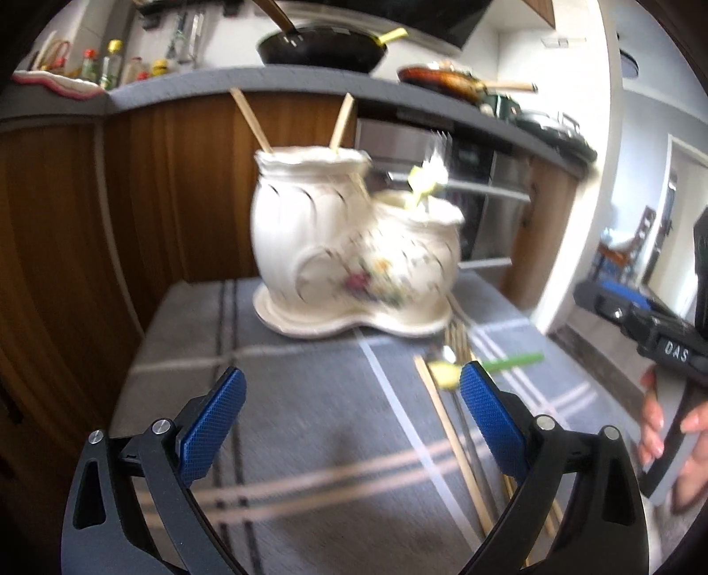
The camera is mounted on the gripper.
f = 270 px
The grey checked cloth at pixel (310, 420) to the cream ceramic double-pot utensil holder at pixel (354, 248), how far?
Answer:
0.123 m.
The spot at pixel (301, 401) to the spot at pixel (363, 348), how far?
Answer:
0.077 m.
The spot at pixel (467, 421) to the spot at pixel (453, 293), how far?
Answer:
0.186 m.
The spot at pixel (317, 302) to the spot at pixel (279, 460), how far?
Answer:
0.119 m.
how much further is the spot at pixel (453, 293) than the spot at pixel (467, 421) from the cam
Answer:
0.155 m.
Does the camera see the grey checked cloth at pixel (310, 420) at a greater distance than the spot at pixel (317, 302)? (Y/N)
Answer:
N.
